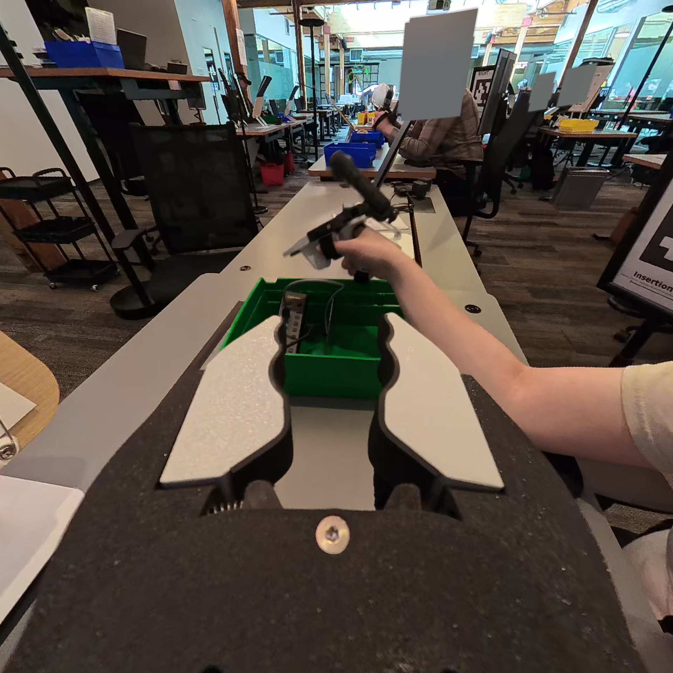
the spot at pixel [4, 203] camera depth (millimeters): 1965
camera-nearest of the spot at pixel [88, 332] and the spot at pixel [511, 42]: spot at pixel [88, 332]
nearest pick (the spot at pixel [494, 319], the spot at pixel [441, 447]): spot at pixel [441, 447]
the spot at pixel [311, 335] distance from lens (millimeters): 567
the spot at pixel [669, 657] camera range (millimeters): 240
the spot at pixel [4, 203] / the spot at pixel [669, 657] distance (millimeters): 3341
